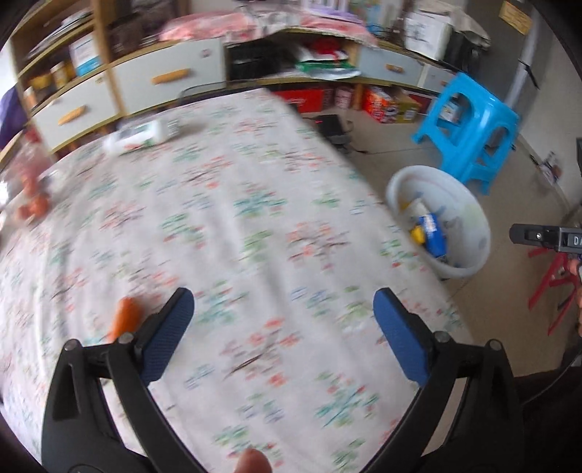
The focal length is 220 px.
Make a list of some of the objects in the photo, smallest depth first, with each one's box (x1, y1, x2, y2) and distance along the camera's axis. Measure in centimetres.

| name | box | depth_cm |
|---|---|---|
| orange carrot | [108, 297, 142, 342] | 13.7 |
| white plastic bottle | [103, 118, 180, 156] | 25.0 |
| white trash bin | [386, 166, 491, 278] | 29.1 |
| white drawer | [113, 38, 225, 114] | 53.6 |
| black electronic device | [312, 114, 351, 154] | 67.0 |
| white drawer | [358, 46, 424, 86] | 75.8 |
| white drawer | [419, 64, 455, 92] | 84.8 |
| red cardboard box | [273, 89, 324, 113] | 89.1 |
| red cardboard box | [362, 86, 398, 123] | 91.0 |

